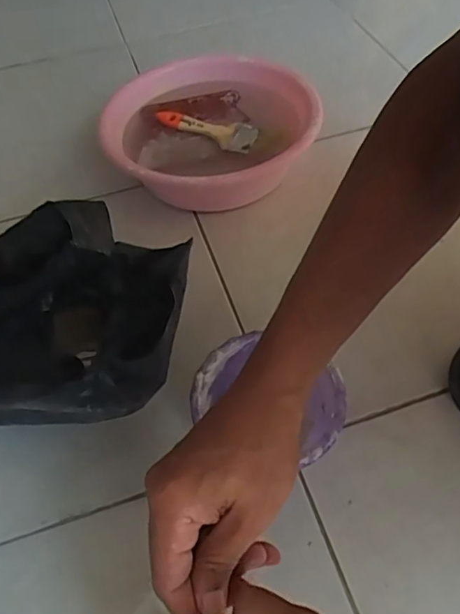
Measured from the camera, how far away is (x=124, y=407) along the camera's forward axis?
41.9 centimetres

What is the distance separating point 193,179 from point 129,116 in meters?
0.21

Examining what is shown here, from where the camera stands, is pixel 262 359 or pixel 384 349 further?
pixel 384 349

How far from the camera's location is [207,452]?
0.29m

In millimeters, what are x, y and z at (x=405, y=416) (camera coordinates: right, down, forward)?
(161, 101, 506)

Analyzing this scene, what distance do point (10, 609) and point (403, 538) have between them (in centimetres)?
31.3

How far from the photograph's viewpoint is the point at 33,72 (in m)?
0.93

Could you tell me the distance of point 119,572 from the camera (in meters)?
0.45

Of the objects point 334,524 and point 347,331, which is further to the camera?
point 334,524

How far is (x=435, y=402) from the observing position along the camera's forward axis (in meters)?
0.51

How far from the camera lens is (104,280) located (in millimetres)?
464

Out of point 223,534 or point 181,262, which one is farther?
point 181,262

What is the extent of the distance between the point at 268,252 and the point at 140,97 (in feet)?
0.94

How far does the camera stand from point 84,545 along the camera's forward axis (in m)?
0.46

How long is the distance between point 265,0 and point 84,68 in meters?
0.47

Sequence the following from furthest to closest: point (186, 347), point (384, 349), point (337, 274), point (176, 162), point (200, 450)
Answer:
point (176, 162), point (186, 347), point (384, 349), point (337, 274), point (200, 450)

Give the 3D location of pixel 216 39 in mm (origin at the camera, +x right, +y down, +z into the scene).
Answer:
(-29, -553, 1105)

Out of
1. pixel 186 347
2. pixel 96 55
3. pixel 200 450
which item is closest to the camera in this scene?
pixel 200 450

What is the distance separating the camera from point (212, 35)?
1.09 metres

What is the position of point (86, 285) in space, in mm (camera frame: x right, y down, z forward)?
(-121, -18, 463)

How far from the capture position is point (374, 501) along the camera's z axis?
0.47 metres

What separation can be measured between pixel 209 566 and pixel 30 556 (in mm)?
230

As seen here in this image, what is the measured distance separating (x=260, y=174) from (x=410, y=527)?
384 millimetres
